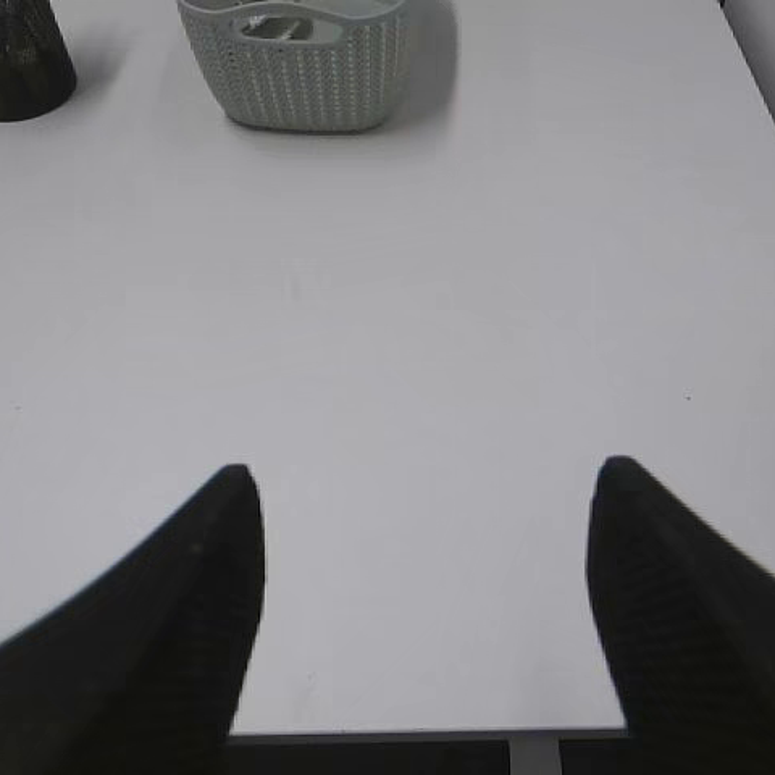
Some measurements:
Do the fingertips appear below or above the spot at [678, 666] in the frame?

Above.

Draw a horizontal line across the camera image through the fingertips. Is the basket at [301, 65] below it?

Nope.

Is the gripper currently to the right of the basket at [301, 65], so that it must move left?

Yep.

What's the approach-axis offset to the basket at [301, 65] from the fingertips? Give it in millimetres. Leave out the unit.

411

